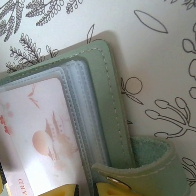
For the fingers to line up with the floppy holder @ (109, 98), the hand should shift 9mm to the right.
